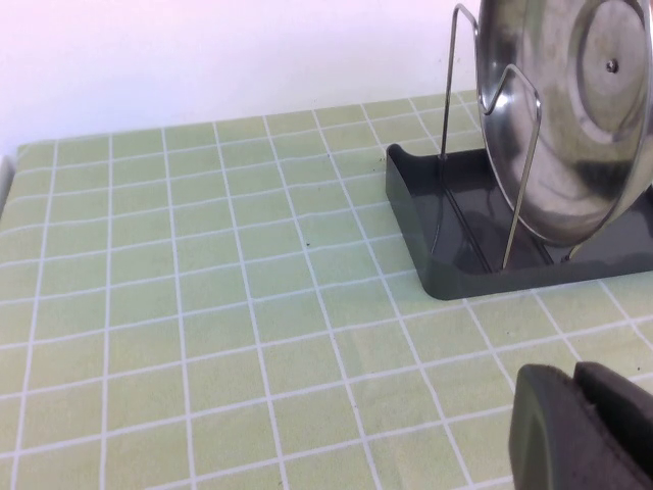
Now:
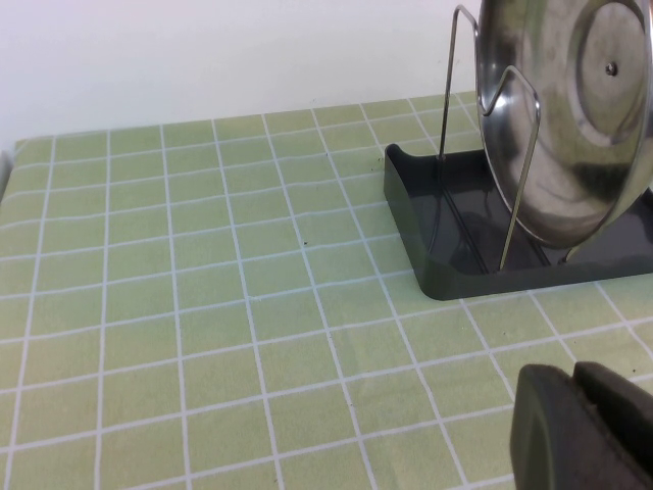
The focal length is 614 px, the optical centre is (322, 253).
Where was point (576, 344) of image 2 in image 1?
[580, 342]
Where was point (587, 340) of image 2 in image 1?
[591, 338]
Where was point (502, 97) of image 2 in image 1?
[503, 96]
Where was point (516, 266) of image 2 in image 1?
[519, 265]
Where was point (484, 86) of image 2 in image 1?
[484, 84]
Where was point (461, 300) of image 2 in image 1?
[464, 300]
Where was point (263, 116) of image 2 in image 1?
[265, 118]
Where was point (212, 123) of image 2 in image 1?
[214, 125]
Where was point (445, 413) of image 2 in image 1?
[449, 414]
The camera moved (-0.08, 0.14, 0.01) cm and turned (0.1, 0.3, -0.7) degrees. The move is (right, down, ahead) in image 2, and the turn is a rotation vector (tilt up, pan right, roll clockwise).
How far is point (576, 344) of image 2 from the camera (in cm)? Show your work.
Match in image 1: (580, 342)
Lens distortion: small
Without the rotation = (580, 342) rotated by (-0.1, -0.3, 0.7) degrees = (575, 346)
Shift in y = 346 - 344 = 2 px, too small to triangulate
Estimated depth: about 40.3 cm
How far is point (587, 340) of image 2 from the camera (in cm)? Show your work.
Match in image 1: (591, 338)
Lens distortion: small
Without the rotation = (591, 338) rotated by (-0.1, -0.3, 0.7) degrees = (586, 342)
Shift in y = 342 - 340 = 2 px, too small to triangulate
Estimated depth: about 40.5 cm
